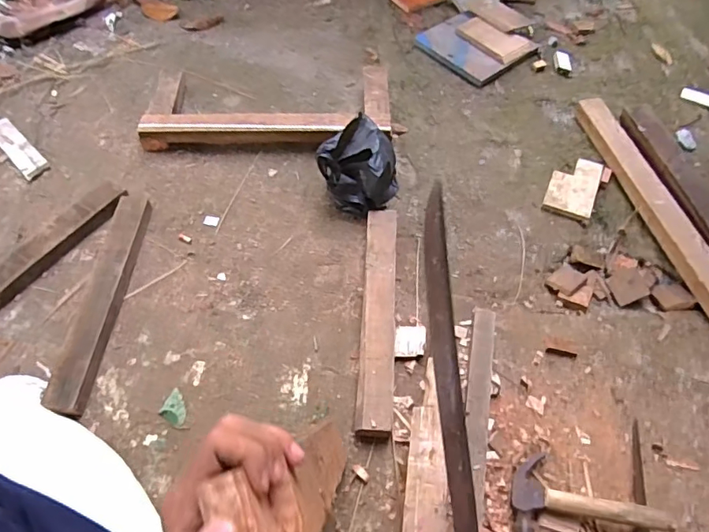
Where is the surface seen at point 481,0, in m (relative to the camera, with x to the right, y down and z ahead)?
(0.370, -0.773, 1.445)

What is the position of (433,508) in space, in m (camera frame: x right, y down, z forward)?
(0.109, 0.335, 0.689)

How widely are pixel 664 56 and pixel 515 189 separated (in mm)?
631

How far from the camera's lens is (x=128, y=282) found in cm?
98.4

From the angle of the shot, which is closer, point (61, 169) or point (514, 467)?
point (514, 467)

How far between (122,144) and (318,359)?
0.729 meters

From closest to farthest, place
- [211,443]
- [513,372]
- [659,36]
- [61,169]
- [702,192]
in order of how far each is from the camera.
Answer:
[211,443]
[513,372]
[702,192]
[61,169]
[659,36]

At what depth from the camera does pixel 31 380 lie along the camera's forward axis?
87.1 centimetres

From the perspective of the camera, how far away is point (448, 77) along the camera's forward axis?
4.279 feet

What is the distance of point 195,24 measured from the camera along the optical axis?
58.43 inches

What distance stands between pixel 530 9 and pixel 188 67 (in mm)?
989

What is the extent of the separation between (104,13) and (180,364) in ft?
3.785

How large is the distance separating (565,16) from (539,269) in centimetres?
88.9

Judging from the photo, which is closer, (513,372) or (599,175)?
(513,372)

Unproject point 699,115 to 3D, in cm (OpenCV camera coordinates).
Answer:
(84.1, -36.6, 120.6)

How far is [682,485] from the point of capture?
771 millimetres

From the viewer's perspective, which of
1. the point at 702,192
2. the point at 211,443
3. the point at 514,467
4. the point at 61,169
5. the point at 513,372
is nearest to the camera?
the point at 211,443

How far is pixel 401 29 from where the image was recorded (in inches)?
55.19

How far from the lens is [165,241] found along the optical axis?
1051 millimetres

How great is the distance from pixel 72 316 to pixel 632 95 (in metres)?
1.360

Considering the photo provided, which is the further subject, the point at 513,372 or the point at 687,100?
the point at 687,100

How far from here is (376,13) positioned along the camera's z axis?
1458 mm

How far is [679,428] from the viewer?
32.07 inches
